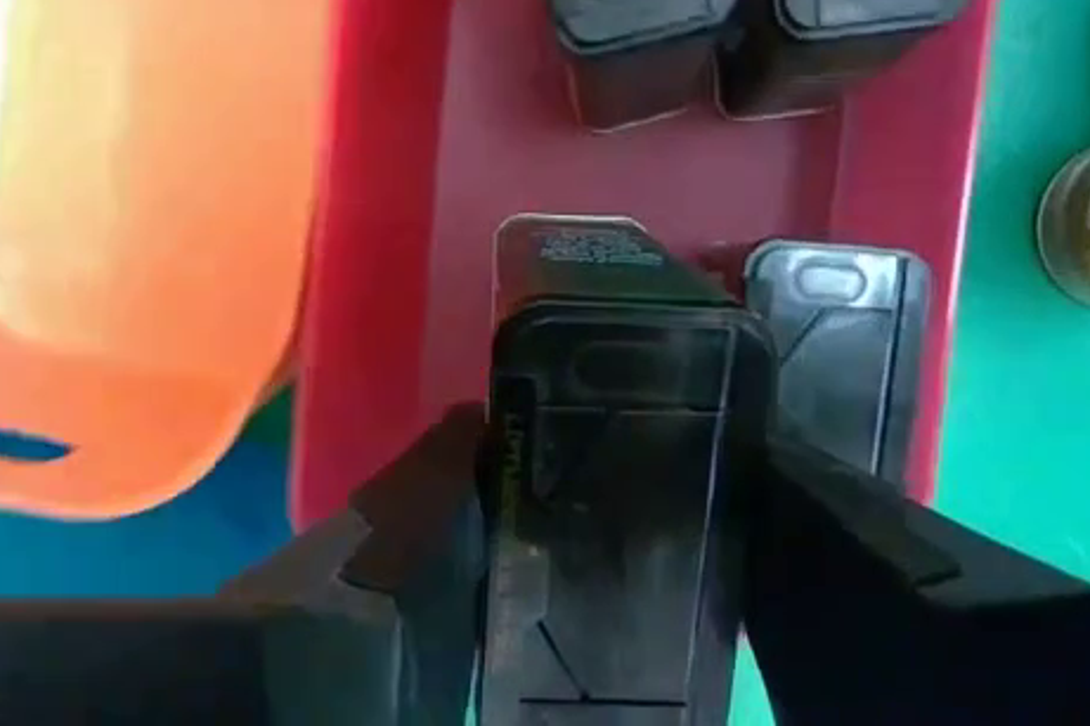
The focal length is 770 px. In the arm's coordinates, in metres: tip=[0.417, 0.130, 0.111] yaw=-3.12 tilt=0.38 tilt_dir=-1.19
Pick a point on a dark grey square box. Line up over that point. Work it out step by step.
Dark grey square box: at (615, 419)
Going straight down, the gripper lands at: (602, 436)
Gap right in the image: about 0.003 m
Gap up in the image: about 0.006 m
Image right, in the arm's axes = (cos(yaw), sin(yaw)) = (cos(-3.12), sin(-3.12)) = (-1.000, -0.022)
Image up, in the arm's axes = (-sin(yaw), cos(yaw)) = (0.022, -1.000)
Move = gap right * image right + gap up * image up = 0.003 * (-1.000, -0.022) + 0.006 * (0.022, -1.000) = (-0.003, -0.006) m
Target = tip + move = (0.417, 0.130) + (-0.003, -0.006) = (0.414, 0.124) m
Distance to move = sqrt((-0.003)^2 + (-0.006)^2) = 0.007 m
Already lined up (within 0.02 m)? 0.007 < 0.02, so yes
